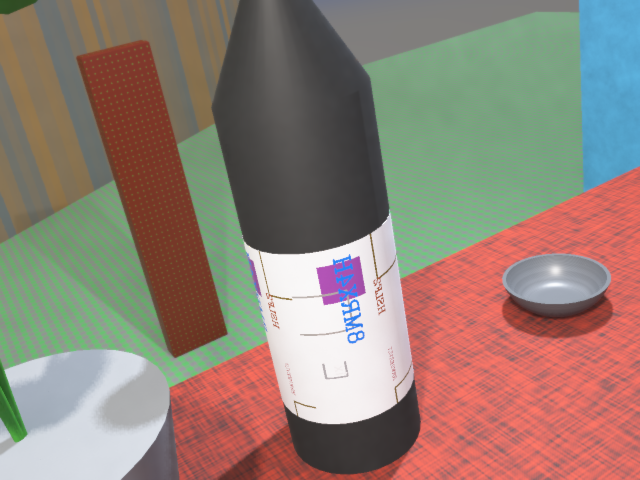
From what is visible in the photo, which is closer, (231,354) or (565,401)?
(565,401)

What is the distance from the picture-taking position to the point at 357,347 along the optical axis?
408mm

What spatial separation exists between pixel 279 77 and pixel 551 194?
2.501 m

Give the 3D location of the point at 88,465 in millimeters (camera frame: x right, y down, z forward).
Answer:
(-98, 95, 301)

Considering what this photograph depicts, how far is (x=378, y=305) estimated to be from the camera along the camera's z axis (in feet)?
1.333

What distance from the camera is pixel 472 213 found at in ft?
8.712

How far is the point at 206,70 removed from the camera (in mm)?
4527

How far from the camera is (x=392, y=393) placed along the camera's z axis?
0.432 meters

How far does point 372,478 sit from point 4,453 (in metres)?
0.217

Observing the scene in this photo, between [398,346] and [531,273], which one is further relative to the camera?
[531,273]

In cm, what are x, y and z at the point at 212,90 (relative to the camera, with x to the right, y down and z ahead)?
(-69.2, -96.3, 459.1)

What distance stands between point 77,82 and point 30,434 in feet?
11.743

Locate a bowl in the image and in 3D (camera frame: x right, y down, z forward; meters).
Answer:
(556, 283), at (0.198, 0.036, 0.596)

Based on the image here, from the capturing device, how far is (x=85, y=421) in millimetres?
330

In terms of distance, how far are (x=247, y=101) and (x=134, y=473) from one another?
18.1 centimetres

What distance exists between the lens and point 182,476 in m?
0.470

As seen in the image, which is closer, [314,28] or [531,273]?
[314,28]

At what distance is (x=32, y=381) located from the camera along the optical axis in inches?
14.57
